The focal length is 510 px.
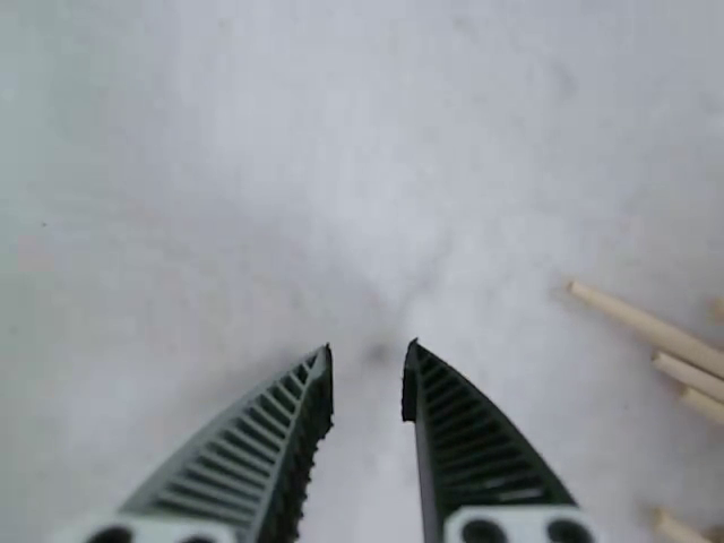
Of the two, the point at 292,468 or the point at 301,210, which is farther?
the point at 301,210

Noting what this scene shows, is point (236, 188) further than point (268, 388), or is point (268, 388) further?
point (236, 188)

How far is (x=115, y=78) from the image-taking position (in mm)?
131

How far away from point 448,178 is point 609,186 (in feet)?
0.126

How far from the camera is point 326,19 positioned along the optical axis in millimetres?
126

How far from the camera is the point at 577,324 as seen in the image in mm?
127

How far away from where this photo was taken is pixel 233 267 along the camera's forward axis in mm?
132

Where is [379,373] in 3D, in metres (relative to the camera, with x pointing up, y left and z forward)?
(-0.026, -0.004, 0.131)

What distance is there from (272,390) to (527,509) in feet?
0.180

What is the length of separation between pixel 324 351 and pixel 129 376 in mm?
56

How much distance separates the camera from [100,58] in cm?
13.0

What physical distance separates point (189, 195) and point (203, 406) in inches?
2.18

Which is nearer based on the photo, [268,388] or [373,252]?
[268,388]

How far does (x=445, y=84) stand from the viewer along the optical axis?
0.125 m

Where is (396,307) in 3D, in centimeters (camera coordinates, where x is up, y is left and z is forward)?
(-0.8, -0.9, 13.0)

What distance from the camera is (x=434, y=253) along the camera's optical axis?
128 millimetres

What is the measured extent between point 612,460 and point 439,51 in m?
0.110

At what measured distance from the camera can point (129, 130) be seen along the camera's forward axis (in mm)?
131

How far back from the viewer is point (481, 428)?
96 mm

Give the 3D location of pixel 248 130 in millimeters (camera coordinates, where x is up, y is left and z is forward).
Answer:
(36, 29, 129)

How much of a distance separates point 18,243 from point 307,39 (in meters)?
0.093
